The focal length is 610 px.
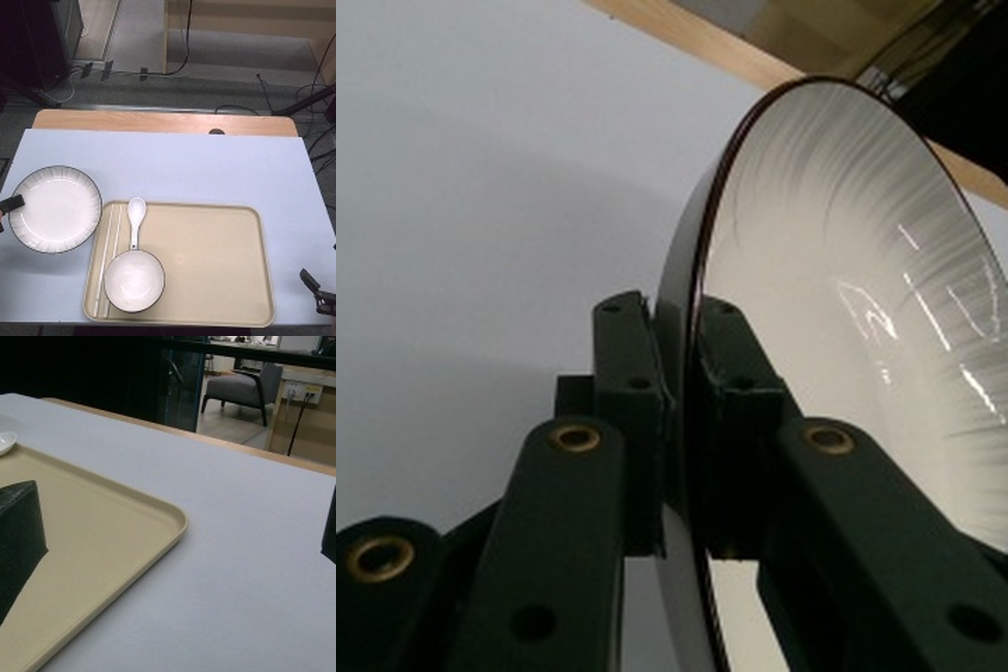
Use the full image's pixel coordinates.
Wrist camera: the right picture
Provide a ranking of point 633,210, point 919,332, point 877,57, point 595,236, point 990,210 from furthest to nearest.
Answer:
point 877,57
point 990,210
point 633,210
point 595,236
point 919,332

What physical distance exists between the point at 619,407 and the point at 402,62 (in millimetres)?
214

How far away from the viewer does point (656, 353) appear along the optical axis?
0.299 ft

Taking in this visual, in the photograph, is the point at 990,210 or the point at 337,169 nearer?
the point at 337,169

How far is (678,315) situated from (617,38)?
0.29 m

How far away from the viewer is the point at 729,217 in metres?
0.16

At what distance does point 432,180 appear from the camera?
0.21 metres

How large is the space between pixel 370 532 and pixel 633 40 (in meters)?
0.35

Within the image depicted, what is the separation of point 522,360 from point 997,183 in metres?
0.72

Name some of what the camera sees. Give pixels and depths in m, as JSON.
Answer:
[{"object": "plate", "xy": [863, 323], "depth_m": 0.194}]

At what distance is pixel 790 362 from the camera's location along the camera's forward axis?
7.00 inches

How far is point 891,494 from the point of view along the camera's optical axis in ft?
0.21

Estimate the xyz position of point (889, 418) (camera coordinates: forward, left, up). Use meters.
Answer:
(0.196, -0.066, -0.025)

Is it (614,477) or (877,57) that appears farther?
(877,57)

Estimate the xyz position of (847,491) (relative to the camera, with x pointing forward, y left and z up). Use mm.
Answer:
(65, -18, -16)

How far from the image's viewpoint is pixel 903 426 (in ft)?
0.65

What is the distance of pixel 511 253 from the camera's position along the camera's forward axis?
0.707 ft

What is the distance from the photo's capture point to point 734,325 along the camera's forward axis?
9.7 cm
